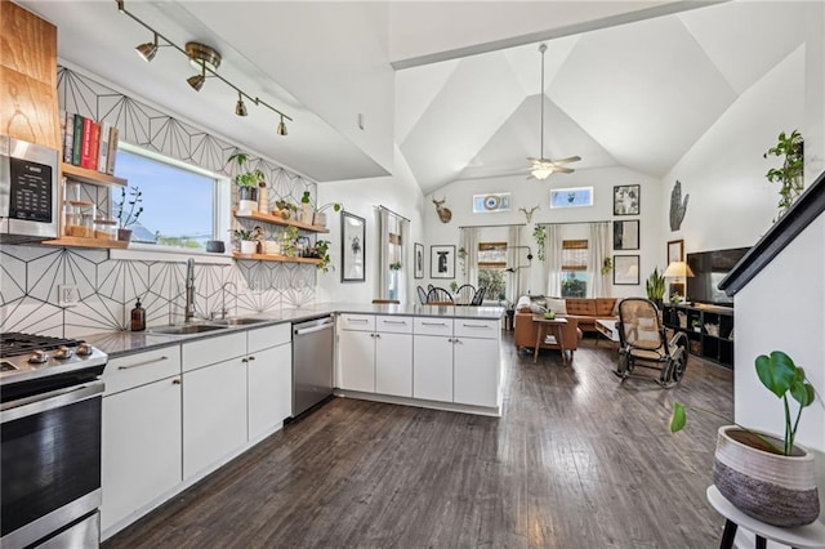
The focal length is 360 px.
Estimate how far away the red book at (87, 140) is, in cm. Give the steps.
Endpoints: (87, 118), (86, 168)
Real size ≈ 25.9 cm
Size in pixels = √((87 - 86)² + (168 - 118)²) = 50 px
Depth = focal length × real size / size in pixels = 360 × 25.9 / 50 = 186.5 cm
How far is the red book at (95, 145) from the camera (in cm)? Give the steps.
Endpoints: (96, 122), (92, 169)
Real size ≈ 25.0 cm
Size in pixels = √((96 - 92)² + (169 - 122)²) = 47 px
Depth = focal length × real size / size in pixels = 360 × 25.0 / 47 = 191.5 cm
